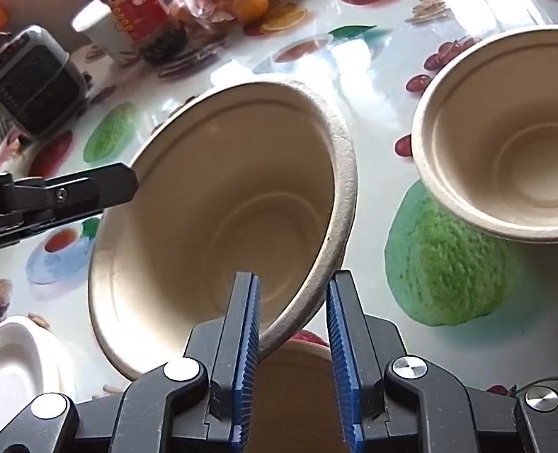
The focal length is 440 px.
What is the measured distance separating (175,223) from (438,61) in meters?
0.218

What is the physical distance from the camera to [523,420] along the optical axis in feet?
0.213

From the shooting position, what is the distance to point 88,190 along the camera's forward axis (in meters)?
0.172

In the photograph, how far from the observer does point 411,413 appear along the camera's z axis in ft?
0.245

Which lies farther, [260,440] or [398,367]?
[260,440]

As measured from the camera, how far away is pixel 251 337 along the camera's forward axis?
0.318ft

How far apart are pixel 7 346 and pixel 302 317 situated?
30.1 centimetres

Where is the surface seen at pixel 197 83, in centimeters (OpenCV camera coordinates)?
(-8.4, -14.4, 42.2)

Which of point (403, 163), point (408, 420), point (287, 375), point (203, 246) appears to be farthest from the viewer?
point (403, 163)

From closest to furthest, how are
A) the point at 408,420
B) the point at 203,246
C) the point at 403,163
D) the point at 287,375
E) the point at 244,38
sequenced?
1. the point at 408,420
2. the point at 287,375
3. the point at 203,246
4. the point at 403,163
5. the point at 244,38

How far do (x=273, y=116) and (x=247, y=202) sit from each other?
0.043 m

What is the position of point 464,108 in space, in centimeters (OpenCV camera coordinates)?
(9.9, -6.1, 21.1)

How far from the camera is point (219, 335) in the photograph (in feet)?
0.316

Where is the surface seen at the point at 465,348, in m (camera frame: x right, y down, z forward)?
(0.085, 0.058, 0.183)

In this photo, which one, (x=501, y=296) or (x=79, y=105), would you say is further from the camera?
(x=79, y=105)

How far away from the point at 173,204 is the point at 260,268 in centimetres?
5.2

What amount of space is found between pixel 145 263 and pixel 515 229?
157mm

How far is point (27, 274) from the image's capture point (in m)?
0.378

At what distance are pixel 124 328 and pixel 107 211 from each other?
2.16 inches

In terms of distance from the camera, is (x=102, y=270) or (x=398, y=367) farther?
(x=102, y=270)

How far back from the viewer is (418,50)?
11.83 inches

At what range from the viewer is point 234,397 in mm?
79

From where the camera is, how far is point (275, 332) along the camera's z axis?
0.403ft
